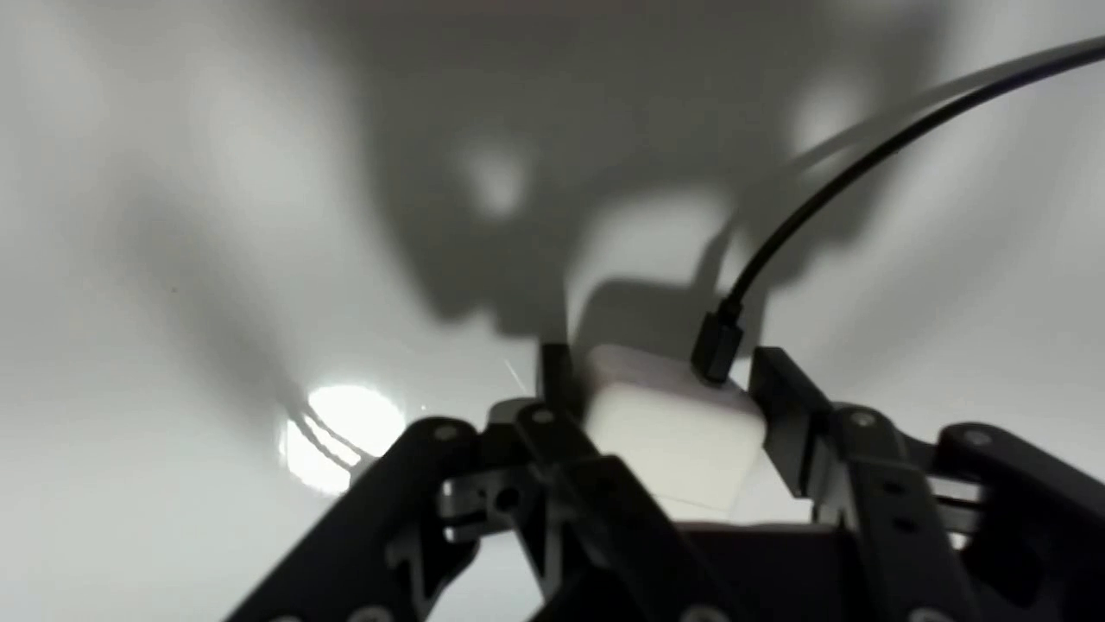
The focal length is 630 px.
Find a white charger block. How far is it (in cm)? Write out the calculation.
Position in the image: (680, 426)
Endpoints: (589, 393), (748, 473)
Apparent span = √((748 - 589)² + (473 - 393)²) = 178 px
Actual span ≈ 4.5 cm
Depth = focal length × actual span / apparent span = 630 × 4.5 / 178 = 15.9 cm
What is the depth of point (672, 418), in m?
0.150
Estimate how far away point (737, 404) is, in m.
0.156
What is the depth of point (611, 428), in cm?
15.0
